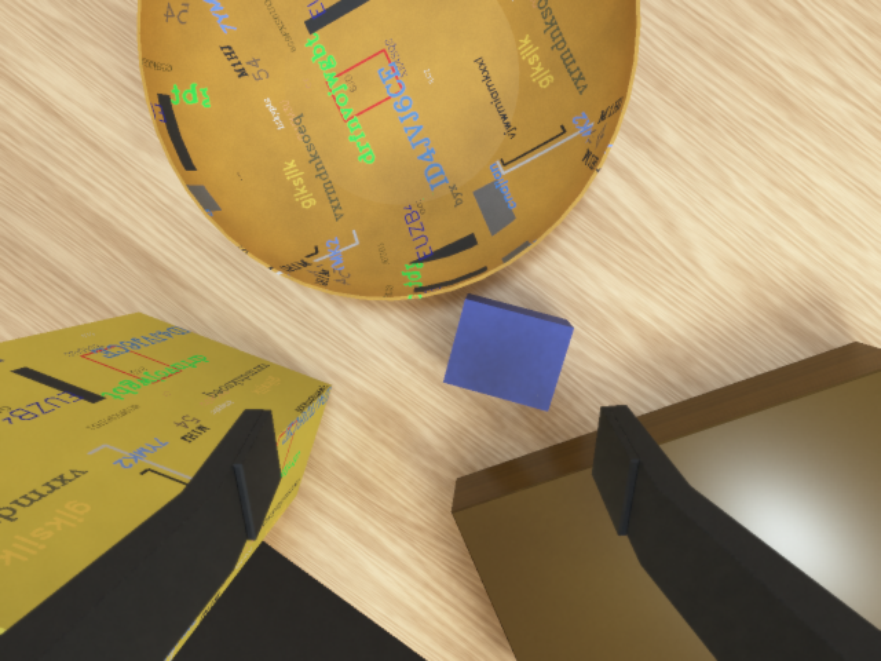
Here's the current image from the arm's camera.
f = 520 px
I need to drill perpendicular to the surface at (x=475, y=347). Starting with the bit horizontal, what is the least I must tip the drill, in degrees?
90 deg

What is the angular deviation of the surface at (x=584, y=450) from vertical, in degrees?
0 deg

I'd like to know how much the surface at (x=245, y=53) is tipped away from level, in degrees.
36 deg

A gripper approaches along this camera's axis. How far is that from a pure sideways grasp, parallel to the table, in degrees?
78 deg

